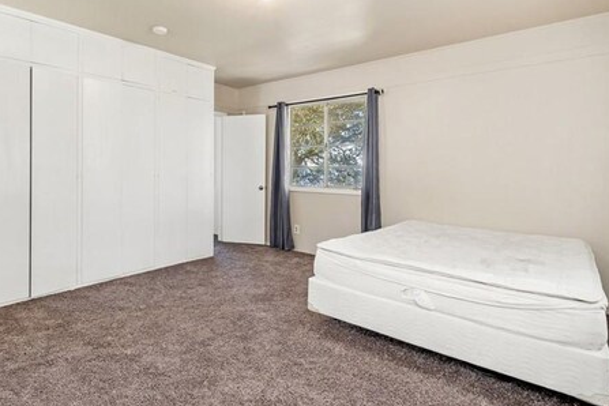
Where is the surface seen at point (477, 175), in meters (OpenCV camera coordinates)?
(1.70, -0.28, 4.18)

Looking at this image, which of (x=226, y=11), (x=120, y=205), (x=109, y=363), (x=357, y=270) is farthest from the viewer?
(x=120, y=205)

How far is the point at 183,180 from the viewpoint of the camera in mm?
4515

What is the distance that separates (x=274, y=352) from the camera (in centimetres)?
246

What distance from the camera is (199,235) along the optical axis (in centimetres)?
476

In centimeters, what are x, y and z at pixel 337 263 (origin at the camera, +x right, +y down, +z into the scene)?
(21, 43, 280)

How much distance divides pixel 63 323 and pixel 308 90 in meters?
4.07

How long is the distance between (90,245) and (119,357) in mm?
1708

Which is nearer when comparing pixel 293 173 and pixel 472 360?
pixel 472 360

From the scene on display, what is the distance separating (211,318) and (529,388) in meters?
2.03

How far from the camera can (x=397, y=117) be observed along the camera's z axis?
466 centimetres

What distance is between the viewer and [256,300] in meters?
3.41

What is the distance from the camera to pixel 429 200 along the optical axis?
4485 mm

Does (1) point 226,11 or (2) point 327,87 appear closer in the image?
(1) point 226,11

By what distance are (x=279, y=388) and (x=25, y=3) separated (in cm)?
339

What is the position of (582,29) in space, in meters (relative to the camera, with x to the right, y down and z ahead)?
(2.31, -1.47, 3.61)

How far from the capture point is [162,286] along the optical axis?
143 inches

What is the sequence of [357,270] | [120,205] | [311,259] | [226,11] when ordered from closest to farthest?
1. [357,270]
2. [226,11]
3. [120,205]
4. [311,259]

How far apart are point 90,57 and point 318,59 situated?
250 centimetres

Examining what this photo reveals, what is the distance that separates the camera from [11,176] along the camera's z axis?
2925 millimetres

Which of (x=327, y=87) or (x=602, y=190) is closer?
(x=602, y=190)

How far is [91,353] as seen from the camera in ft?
7.45

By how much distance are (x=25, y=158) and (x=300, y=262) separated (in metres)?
3.17
